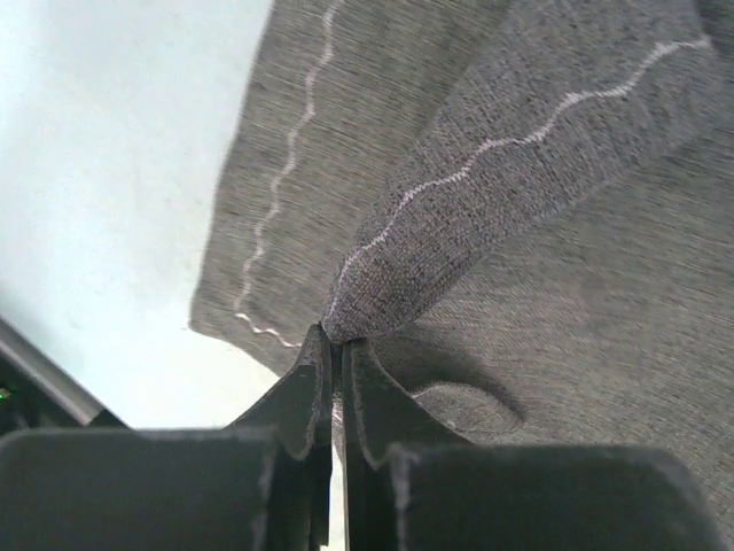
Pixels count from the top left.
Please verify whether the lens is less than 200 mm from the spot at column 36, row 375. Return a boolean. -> False
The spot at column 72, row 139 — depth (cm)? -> That's 23.4 cm.
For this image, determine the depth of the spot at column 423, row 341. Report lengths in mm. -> Maybe 205 mm.
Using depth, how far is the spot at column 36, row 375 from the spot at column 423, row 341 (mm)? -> Looks like 278 mm.
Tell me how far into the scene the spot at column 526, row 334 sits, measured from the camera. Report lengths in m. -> About 0.194 m.
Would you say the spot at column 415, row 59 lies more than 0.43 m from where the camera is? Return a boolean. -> False
